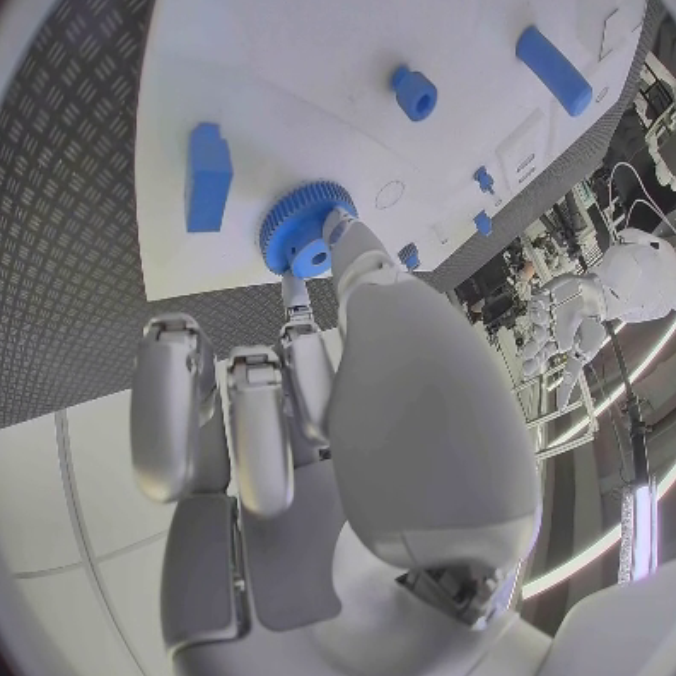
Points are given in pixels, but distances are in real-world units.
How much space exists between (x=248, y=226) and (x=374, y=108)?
0.08m

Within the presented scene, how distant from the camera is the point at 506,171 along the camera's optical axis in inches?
6.57

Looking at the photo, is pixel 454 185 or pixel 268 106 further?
pixel 454 185

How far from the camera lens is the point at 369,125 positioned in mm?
90

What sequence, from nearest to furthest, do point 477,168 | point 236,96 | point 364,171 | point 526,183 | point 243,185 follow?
point 236,96, point 243,185, point 364,171, point 477,168, point 526,183

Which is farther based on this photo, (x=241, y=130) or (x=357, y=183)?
(x=357, y=183)

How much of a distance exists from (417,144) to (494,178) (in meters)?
0.14

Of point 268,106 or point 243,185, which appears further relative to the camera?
point 243,185

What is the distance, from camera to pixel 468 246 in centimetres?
36.6

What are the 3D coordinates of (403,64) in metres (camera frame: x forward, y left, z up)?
(0.065, -0.025, 0.090)

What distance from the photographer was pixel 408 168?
12.9 cm

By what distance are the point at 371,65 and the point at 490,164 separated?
0.17 meters

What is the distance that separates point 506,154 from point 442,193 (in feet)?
0.22

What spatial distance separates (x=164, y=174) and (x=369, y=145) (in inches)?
3.78

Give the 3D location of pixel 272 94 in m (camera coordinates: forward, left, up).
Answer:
(0.062, 0.025, 0.068)

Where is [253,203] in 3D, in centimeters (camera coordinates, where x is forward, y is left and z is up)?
(10.3, 4.3, 5.2)

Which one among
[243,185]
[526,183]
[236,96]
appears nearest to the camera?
[236,96]

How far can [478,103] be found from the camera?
0.307 ft

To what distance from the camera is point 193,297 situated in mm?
147

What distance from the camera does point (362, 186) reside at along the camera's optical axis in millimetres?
129

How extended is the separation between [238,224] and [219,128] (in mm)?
51

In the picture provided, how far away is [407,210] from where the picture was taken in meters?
0.17

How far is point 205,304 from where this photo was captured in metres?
0.16
